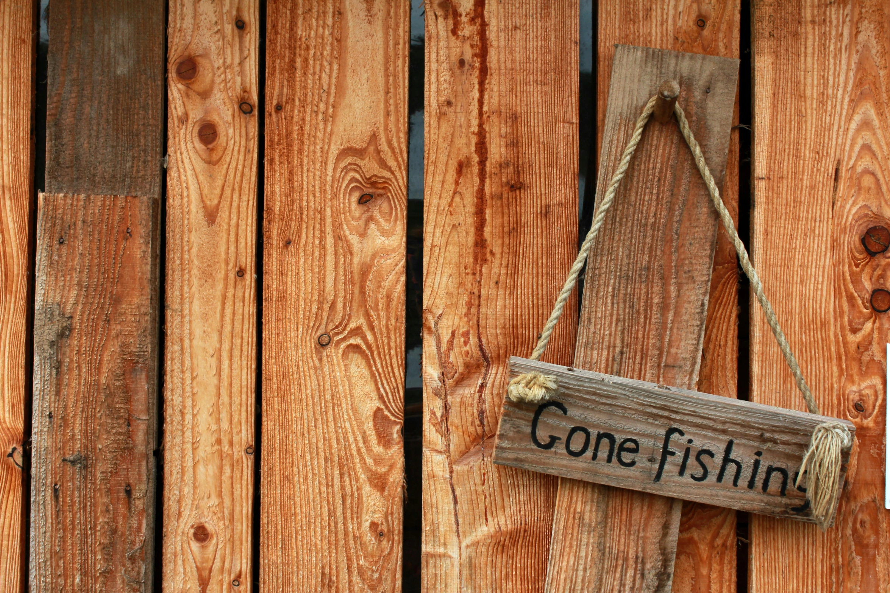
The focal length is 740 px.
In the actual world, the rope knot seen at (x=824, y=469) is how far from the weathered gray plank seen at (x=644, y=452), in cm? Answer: 14.3
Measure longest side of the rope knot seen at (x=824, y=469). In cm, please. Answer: 8.7
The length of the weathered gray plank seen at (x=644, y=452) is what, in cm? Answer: 28.8
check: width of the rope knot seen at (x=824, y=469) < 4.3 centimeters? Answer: yes
